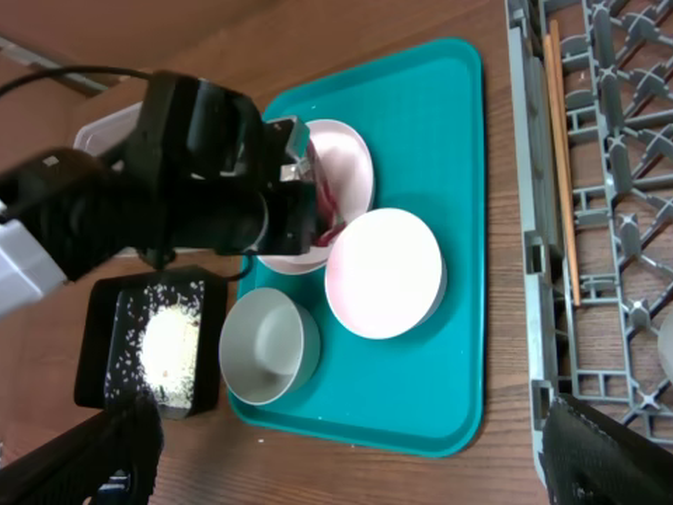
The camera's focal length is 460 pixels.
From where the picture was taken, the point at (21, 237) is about 0.254 m away.
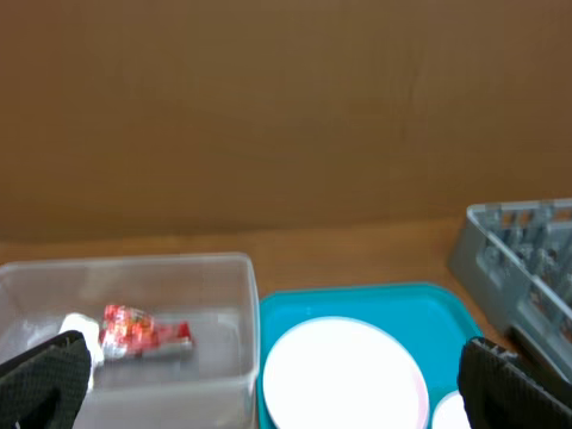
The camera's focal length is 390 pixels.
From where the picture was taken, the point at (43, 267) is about 0.464 m away.
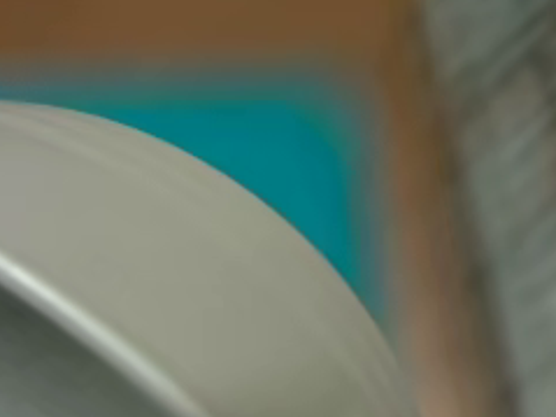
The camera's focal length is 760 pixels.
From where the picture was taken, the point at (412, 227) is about 0.384 m away.
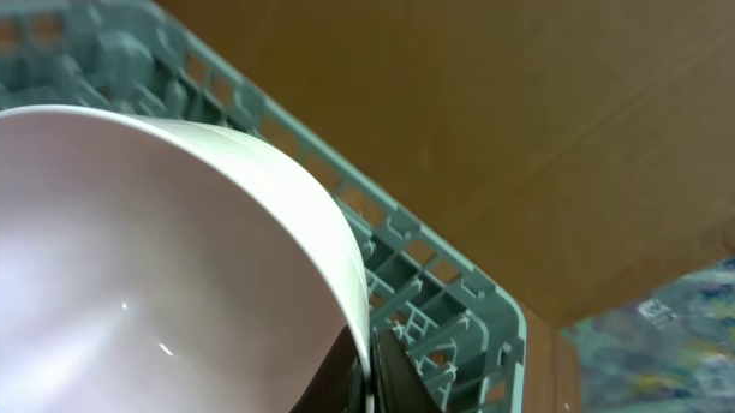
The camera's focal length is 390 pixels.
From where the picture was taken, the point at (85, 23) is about 0.332 m away.
